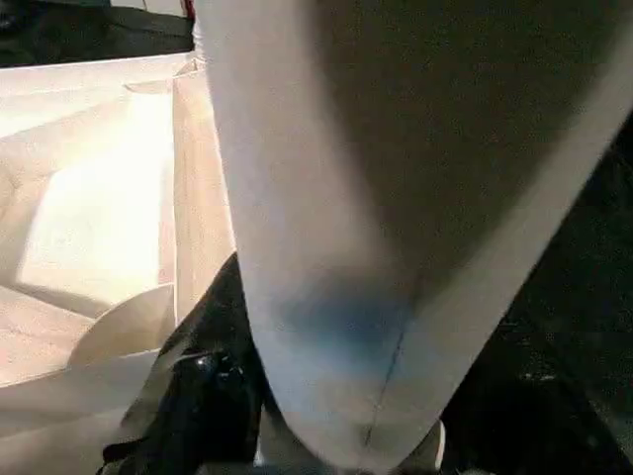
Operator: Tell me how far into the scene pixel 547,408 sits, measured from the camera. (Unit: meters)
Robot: 0.061
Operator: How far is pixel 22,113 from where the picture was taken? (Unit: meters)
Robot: 0.281
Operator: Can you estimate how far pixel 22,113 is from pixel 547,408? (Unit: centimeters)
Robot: 35.0
